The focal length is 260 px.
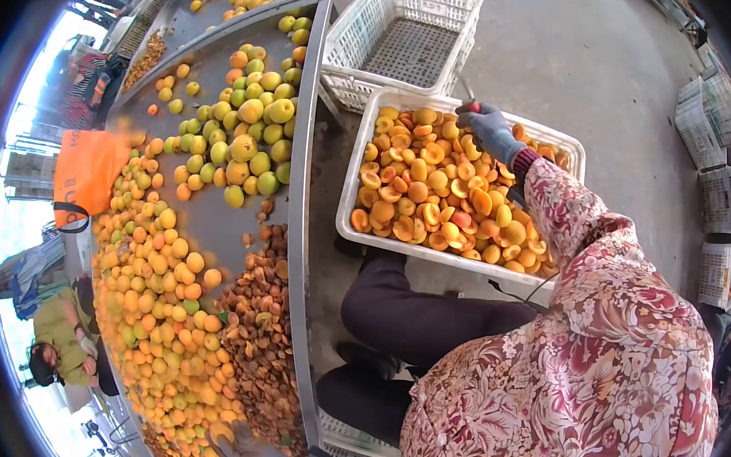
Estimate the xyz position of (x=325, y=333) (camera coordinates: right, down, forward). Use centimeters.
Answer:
(-13.4, 34.2, 79.6)

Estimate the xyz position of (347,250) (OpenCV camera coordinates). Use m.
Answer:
(-0.051, 0.064, 0.757)

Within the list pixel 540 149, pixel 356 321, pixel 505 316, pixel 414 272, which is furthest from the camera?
pixel 414 272

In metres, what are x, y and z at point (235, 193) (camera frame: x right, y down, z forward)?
(-0.234, -0.065, 0.420)

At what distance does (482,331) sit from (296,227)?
311mm

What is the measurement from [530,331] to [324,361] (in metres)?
0.782

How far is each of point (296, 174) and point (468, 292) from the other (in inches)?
23.15

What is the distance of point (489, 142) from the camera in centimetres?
34.4

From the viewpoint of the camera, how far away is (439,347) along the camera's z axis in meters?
0.349

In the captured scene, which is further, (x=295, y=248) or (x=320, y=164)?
(x=320, y=164)

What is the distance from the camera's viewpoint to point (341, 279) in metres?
0.771

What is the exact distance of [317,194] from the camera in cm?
80.9

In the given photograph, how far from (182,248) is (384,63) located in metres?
0.840

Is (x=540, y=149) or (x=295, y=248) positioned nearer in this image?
(x=295, y=248)

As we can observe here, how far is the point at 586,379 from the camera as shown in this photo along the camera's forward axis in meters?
0.096

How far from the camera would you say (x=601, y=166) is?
2.046 ft

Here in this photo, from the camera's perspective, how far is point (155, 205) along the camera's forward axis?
474mm

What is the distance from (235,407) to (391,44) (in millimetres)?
1188

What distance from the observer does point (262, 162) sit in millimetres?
407

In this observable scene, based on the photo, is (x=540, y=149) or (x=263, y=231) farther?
(x=540, y=149)

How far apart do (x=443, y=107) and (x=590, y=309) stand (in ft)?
1.714

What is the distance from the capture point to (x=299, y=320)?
35.9 cm

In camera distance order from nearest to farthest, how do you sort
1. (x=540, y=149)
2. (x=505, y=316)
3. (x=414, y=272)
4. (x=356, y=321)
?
(x=505, y=316), (x=356, y=321), (x=540, y=149), (x=414, y=272)
